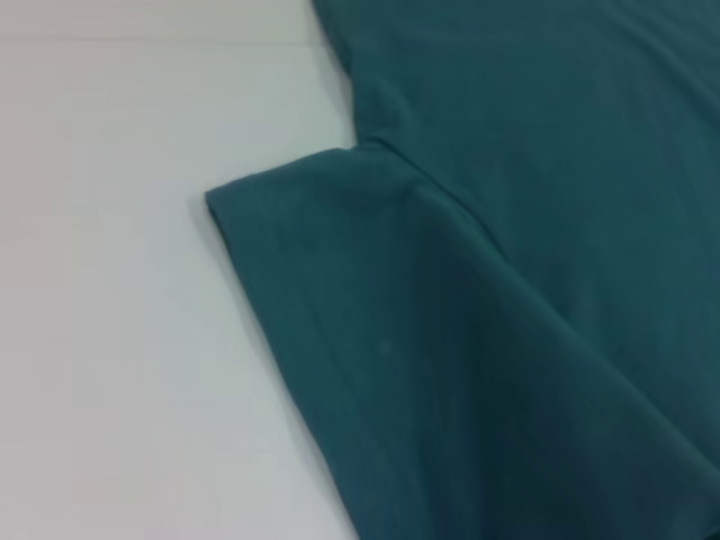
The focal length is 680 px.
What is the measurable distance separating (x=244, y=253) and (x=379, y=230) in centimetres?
5.5

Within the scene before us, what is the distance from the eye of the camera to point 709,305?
276 millimetres

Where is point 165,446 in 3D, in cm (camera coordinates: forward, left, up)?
(20.2, 5.5, -5.0)

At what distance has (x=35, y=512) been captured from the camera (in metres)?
0.184

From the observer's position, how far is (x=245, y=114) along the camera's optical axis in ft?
0.986

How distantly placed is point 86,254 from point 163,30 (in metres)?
0.138

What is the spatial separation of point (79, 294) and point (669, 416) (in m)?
0.204

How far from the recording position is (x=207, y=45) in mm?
325

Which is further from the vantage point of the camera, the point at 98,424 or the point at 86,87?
the point at 86,87

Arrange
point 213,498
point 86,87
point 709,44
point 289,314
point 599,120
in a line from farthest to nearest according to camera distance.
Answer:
point 709,44 > point 599,120 > point 86,87 > point 289,314 > point 213,498

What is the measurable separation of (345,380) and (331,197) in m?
0.082

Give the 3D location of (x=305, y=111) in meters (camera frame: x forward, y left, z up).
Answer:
(0.310, 0.021, 0.073)

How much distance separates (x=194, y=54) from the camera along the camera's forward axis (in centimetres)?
31.8

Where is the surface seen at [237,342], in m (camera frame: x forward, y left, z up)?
(0.228, 0.038, -0.023)

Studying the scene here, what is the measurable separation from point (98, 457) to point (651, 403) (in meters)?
0.182

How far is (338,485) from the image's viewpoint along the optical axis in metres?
0.204

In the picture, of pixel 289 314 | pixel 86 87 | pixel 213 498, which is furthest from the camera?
pixel 86 87

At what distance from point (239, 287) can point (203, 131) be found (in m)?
0.082

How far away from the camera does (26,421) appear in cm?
19.8

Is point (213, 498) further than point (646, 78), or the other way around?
point (646, 78)

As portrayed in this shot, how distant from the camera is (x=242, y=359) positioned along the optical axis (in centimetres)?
22.5

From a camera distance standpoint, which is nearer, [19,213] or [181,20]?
[19,213]

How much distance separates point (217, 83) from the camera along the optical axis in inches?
12.17
